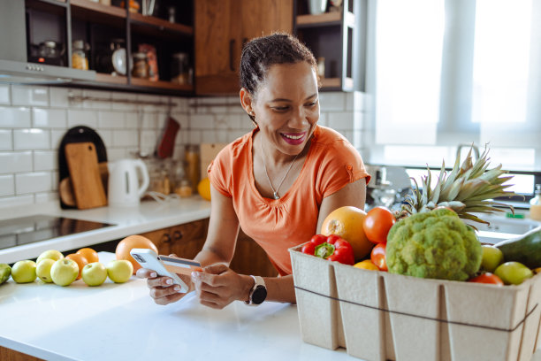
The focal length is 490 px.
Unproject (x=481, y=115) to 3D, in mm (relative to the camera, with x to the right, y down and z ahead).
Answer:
(1300, -401, 3002)

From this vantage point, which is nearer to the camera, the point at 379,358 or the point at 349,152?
the point at 379,358

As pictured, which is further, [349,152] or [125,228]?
[125,228]

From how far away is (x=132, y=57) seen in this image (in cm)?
309

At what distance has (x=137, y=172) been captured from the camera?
10.7 ft

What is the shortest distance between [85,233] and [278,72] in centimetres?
133

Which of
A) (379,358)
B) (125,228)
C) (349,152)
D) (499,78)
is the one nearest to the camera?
(379,358)

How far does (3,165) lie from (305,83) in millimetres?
1914

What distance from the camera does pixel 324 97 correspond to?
3.20 meters

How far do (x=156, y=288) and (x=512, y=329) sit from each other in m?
0.82

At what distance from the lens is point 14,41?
6.90ft

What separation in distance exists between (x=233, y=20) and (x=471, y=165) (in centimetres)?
248

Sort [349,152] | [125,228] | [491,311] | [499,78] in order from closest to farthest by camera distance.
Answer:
[491,311] → [349,152] → [125,228] → [499,78]

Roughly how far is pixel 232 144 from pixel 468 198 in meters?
0.90

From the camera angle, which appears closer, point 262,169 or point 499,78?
point 262,169

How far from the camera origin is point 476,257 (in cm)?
81

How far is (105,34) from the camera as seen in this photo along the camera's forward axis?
3.04 metres

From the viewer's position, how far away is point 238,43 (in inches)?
127

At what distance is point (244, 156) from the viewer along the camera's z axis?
167cm

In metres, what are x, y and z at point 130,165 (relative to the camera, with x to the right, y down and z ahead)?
(-0.85, -0.09, 2.97)

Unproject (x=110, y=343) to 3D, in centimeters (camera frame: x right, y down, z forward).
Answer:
(-34, 35, 103)

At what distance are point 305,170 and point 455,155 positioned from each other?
6.39ft

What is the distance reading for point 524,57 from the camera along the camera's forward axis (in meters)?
2.86
